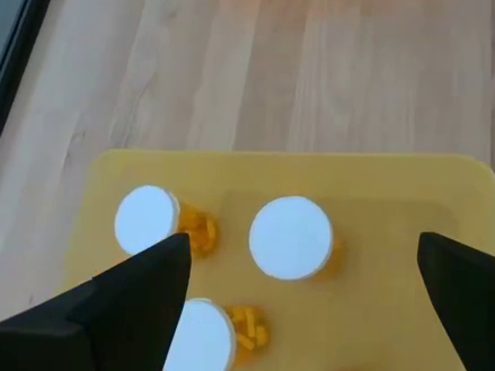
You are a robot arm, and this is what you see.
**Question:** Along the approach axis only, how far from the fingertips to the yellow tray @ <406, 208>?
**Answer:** 0.125 m

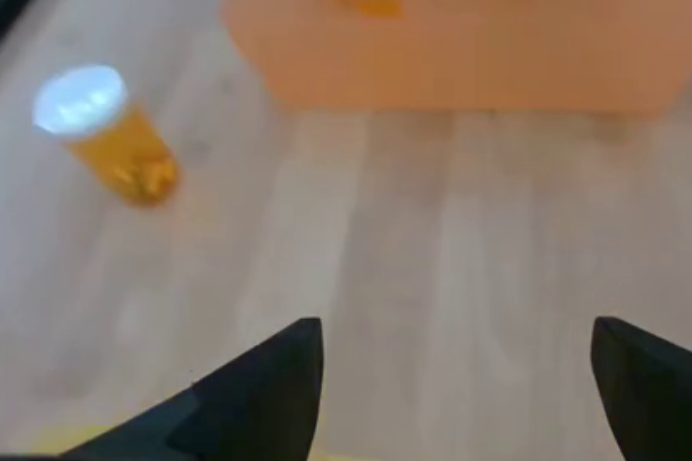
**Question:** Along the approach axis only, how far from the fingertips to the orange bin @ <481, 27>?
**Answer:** 0.182 m

